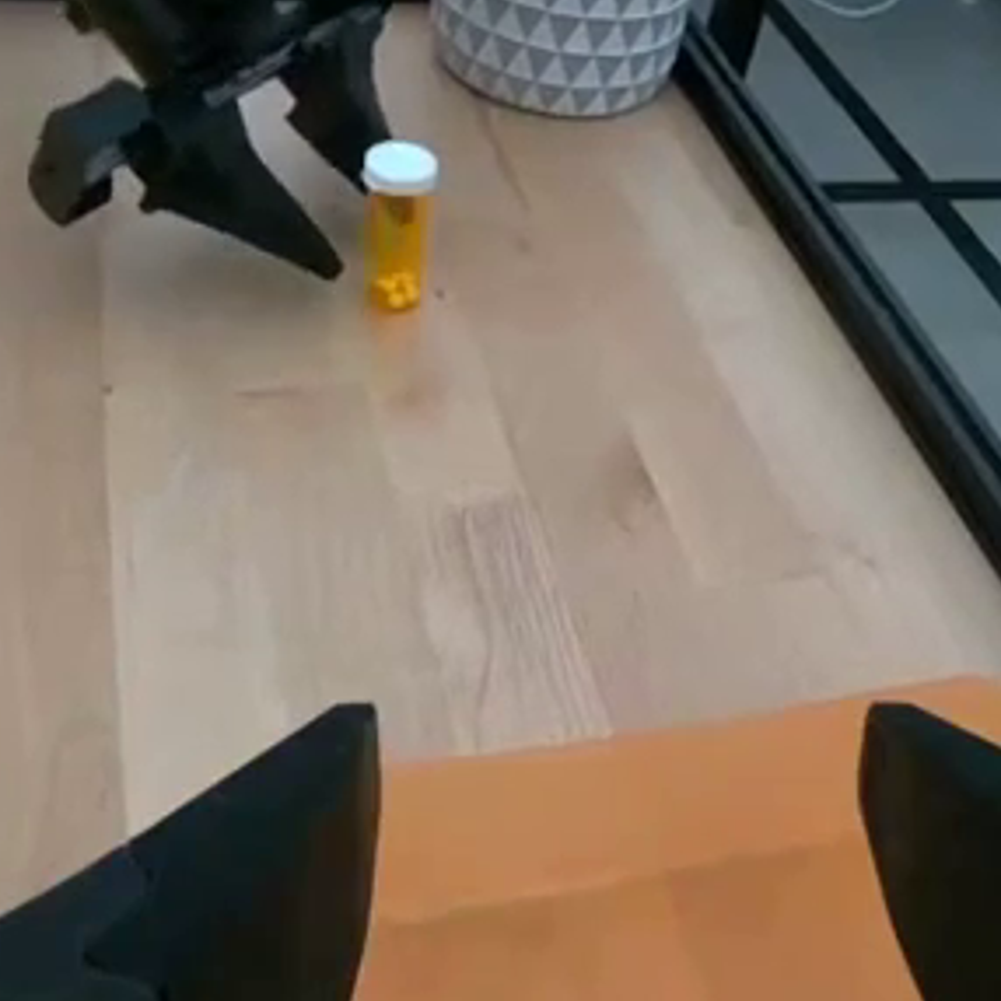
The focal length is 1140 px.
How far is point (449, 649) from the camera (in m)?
0.350
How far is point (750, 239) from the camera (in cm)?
51.7
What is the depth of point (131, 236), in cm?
46.3
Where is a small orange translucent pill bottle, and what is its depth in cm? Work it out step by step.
Pixel: (400, 162)
Endpoints: (400, 141), (400, 309)
Apparent size = 309 - 141 = 168 px
Actual size ≈ 6.4 cm
Depth = focal length · actual size / apparent size = 1140 · 6.4 / 168 = 43.4 cm
